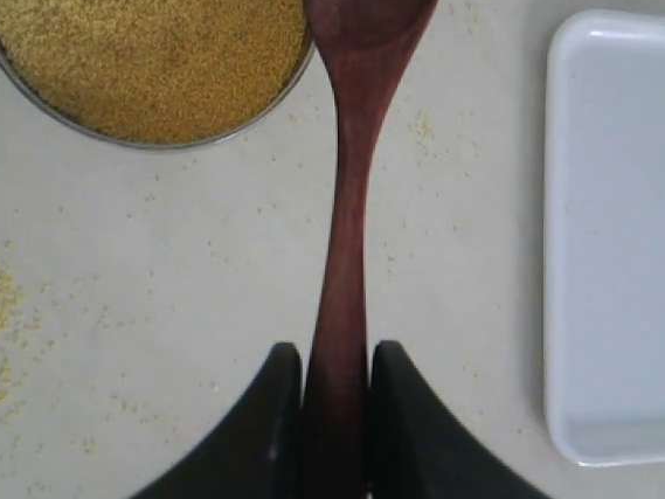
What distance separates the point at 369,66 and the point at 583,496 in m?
0.326

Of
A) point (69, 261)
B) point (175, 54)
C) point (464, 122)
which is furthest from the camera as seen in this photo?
point (464, 122)

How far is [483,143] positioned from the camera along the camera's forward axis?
0.332 meters

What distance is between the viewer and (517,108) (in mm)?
336

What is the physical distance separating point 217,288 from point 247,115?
9.5 centimetres

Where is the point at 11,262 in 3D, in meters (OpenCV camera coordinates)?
(-0.155, 0.006, 0.282)

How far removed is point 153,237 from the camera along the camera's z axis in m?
0.296

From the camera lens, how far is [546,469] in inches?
13.53

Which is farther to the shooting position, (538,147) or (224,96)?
(538,147)

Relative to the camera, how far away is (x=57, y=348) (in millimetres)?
287

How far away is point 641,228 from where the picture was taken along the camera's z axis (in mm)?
352

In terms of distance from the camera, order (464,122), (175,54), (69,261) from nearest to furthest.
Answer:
(175,54), (69,261), (464,122)

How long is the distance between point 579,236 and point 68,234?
283 millimetres

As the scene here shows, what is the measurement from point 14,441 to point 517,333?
0.884 feet

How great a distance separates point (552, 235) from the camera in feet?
1.100

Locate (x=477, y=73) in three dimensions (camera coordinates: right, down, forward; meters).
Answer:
(0.084, -0.102, 0.331)

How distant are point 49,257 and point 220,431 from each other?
23.7 centimetres

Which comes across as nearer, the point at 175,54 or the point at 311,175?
the point at 175,54

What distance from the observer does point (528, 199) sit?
339 mm

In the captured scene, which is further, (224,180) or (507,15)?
(507,15)

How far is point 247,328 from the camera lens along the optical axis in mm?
306

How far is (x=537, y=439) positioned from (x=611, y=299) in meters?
0.095

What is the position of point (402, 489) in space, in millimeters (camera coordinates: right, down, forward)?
(9, 30, 74)
